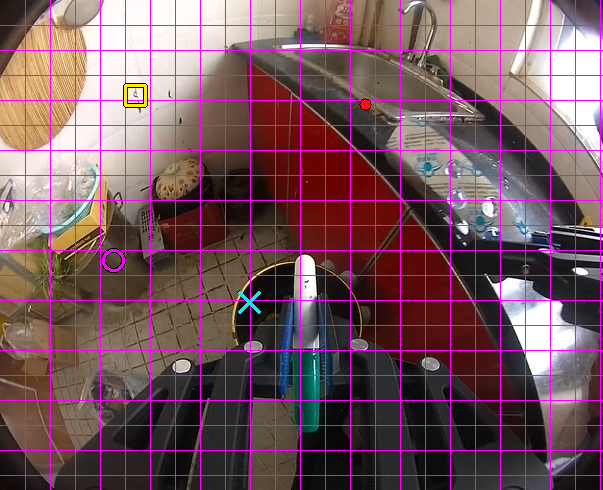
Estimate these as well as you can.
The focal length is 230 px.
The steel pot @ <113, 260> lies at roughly 66 centimeters from the camera.
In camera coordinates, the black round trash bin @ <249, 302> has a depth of 47 centimeters.
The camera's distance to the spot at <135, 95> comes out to 52 centimeters.
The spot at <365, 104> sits 31 centimeters from the camera.
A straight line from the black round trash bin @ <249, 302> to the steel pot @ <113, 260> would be 64 centimeters long.
